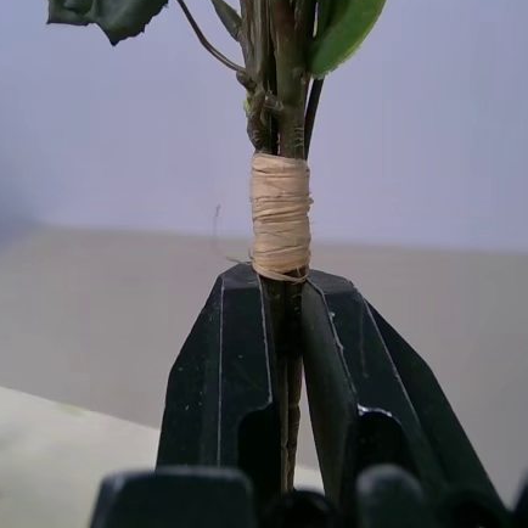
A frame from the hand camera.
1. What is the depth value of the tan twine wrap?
9.1 cm
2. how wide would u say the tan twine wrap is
1.1 cm
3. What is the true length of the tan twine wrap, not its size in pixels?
2.3 cm
